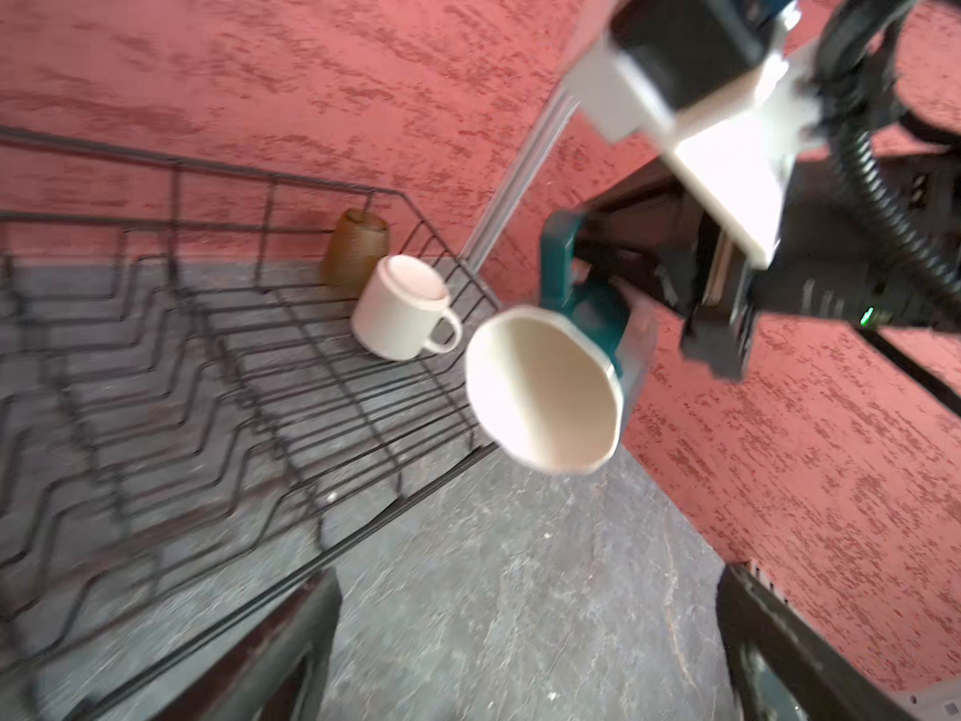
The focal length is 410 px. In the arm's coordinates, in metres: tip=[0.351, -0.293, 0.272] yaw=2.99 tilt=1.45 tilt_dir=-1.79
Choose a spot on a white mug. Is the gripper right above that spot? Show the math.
White mug: pixel (402, 306)
Where the gripper would land: below the picture
Error right in the picture: about -0.049 m
Error up in the picture: about 0.327 m
Picture right, in the arm's axes = (cos(yaw), sin(yaw)) = (cos(2.99), sin(2.99)) = (-0.989, 0.151)
Picture up, in the arm's axes = (-sin(yaw), cos(yaw)) = (-0.151, -0.989)
Move = error right * picture right + error up * picture up = -0.049 * (-0.989, 0.151) + 0.327 * (-0.151, -0.989) = (-0.001, -0.331) m
New position = tip + move = (0.351, -0.293) + (-0.001, -0.331) = (0.350, -0.624) m
Length of the move = sqrt((-0.001)^2 + (-0.331)^2) = 0.331 m
Lined up (within 0.02 m)? 0.331 >= 0.02, so no
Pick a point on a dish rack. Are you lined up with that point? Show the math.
Dish rack: pixel (185, 426)
Where the gripper would land: below the picture
Error right in the picture: about -0.151 m
Error up in the picture: about 0.183 m
Picture right, in the arm's axes = (cos(yaw), sin(yaw)) = (cos(2.99), sin(2.99)) = (-0.989, 0.151)
Picture up, in the arm's axes = (-sin(yaw), cos(yaw)) = (-0.151, -0.989)
Move = error right * picture right + error up * picture up = -0.151 * (-0.989, 0.151) + 0.183 * (-0.151, -0.989) = (0.122, -0.204) m
New position = tip + move = (0.351, -0.293) + (0.122, -0.204) = (0.473, -0.497) m
Length of the move = sqrt(0.122^2 + (-0.204)^2) = 0.238 m
Lined up (within 0.02 m)? 0.238 >= 0.02, so no
